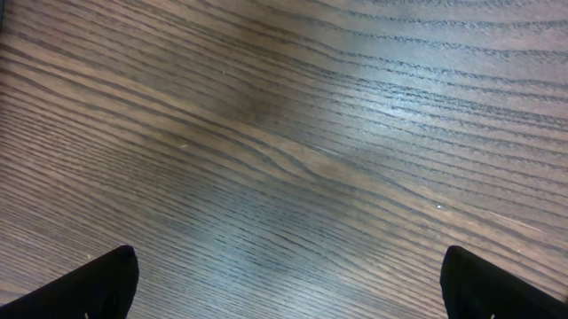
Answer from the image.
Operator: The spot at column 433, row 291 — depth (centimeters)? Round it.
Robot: 18 cm
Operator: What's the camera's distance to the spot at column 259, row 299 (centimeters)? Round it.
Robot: 19 cm
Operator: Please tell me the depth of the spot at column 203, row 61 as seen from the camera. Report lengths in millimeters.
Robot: 155 mm
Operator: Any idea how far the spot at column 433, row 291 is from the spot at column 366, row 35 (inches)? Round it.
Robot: 6 in
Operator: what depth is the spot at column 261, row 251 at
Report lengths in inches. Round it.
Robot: 7 in
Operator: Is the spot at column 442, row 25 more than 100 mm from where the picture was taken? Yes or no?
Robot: yes
